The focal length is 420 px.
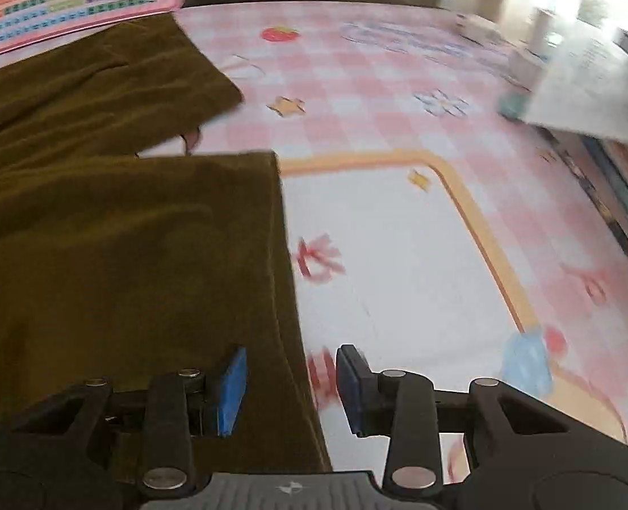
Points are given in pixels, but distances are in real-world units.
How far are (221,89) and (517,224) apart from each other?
223mm

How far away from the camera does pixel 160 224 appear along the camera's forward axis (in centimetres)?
20.6

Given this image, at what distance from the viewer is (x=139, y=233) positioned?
0.661ft

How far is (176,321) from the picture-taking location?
179 millimetres

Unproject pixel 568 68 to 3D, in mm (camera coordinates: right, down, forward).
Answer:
(223, -161, 295)

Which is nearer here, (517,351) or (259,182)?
(517,351)

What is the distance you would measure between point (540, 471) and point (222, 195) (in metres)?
0.20

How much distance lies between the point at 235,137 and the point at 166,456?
237 millimetres

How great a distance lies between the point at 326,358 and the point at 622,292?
192 mm

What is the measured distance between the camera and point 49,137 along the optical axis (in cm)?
24.6

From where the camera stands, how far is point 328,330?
0.19 m

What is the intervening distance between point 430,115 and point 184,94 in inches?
7.28

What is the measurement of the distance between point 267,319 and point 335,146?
0.14 m

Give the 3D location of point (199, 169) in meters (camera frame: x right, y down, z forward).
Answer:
(-0.063, -0.047, 0.225)

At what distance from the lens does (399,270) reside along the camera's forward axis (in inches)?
8.34

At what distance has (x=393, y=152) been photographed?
271 millimetres

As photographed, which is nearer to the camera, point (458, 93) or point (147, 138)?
point (147, 138)

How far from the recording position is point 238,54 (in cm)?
34.7

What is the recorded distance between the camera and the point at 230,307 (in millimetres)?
185

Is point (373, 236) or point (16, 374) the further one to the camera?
point (373, 236)

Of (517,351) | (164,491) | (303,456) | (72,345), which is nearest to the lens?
(164,491)

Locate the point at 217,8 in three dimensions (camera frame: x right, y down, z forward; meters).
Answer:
(-0.107, -0.285, 0.422)

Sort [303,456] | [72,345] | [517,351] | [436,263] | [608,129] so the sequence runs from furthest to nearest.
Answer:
1. [608,129]
2. [436,263]
3. [517,351]
4. [72,345]
5. [303,456]
